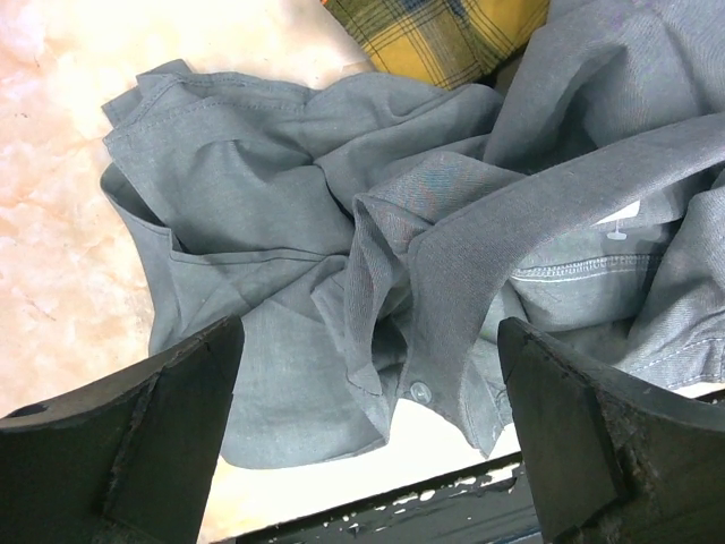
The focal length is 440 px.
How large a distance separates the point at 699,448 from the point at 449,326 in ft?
0.332

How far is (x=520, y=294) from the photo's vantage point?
23.5 cm

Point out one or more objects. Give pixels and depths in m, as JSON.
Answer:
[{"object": "desk", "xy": [44, 170], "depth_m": 0.269}, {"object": "crumpled grey shirt", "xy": [341, 227], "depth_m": 0.273}]

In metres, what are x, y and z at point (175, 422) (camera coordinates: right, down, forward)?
(-0.044, 0.034, 0.099)

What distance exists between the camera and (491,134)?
0.824 feet

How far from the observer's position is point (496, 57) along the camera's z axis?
0.274 meters

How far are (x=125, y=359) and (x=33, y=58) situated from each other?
0.191 m

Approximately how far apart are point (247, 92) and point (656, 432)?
10.45 inches

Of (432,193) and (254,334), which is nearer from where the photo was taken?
(432,193)

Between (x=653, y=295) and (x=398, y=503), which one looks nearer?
(x=653, y=295)

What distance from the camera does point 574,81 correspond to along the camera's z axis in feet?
0.678

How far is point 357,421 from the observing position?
0.954ft

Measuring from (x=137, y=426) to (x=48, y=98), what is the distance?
27.0cm

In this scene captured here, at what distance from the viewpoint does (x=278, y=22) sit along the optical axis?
280mm

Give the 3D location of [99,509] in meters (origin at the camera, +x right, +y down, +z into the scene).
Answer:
(-0.045, 0.039, 0.073)

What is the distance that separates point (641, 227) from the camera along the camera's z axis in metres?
0.209

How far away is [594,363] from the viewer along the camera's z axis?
0.103m

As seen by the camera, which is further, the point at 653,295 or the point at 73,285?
the point at 73,285
